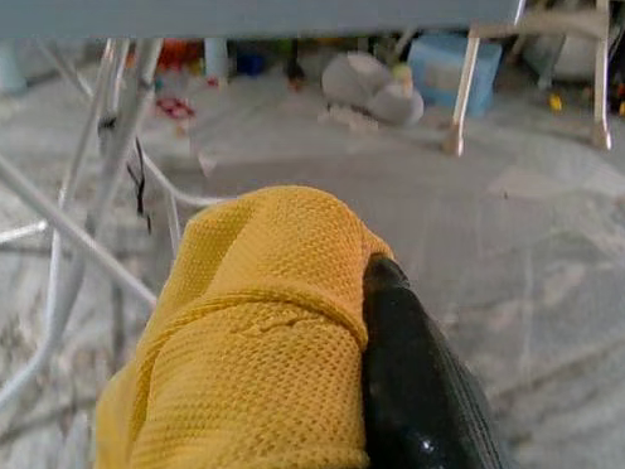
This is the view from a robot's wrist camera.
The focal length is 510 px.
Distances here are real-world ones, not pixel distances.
Q1. Tell me the distance between pixel (93,362) and pixel (586,372).
A1. 39.9 inches

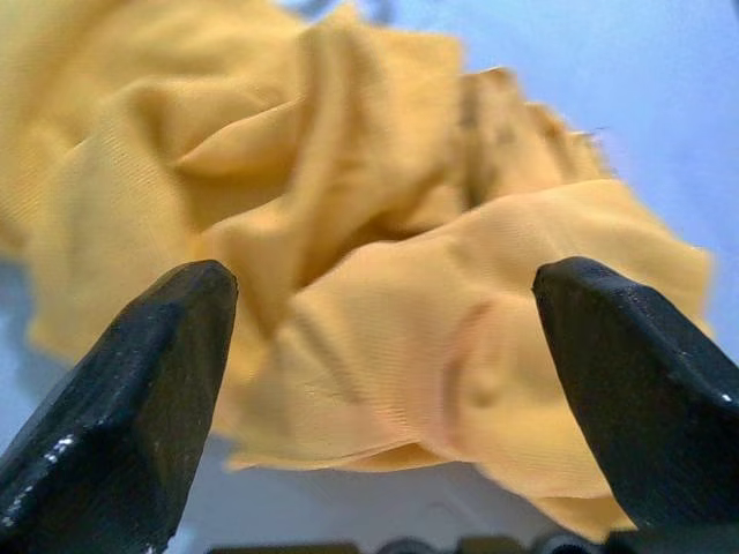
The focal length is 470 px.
Q2. Tell me the distance between pixel (644,299) and pixel (589,230).
A2. 3.1 inches

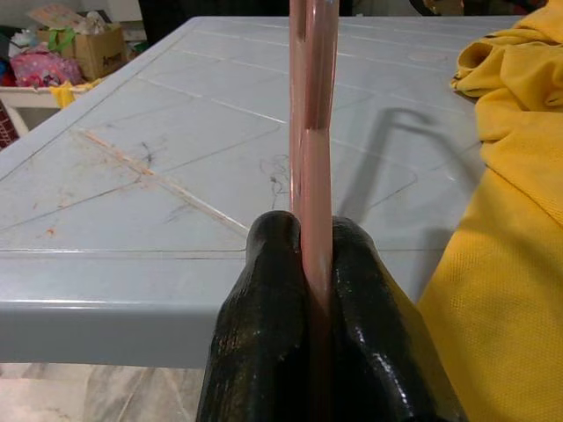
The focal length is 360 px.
Q3. Tell me the distance between pixel (61,122) and pixel (482,309).
A3. 13.3 inches

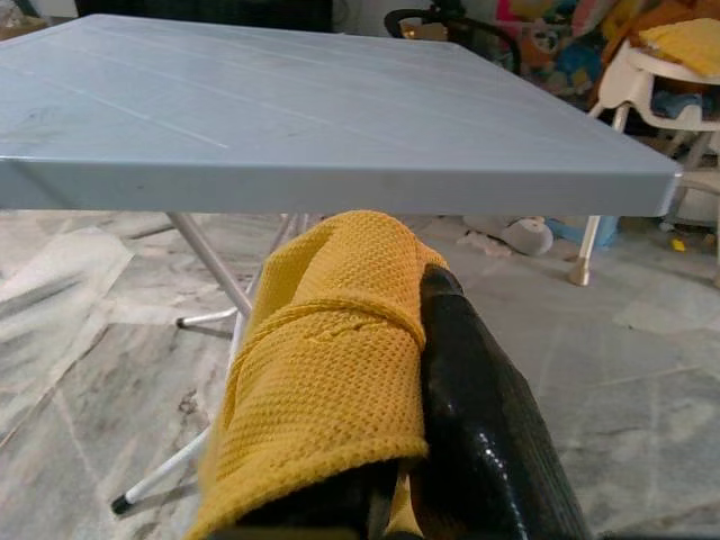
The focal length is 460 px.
Q4. Tell me the distance between pixel (311,143) and pixel (135,181).
A4. 5.8 inches

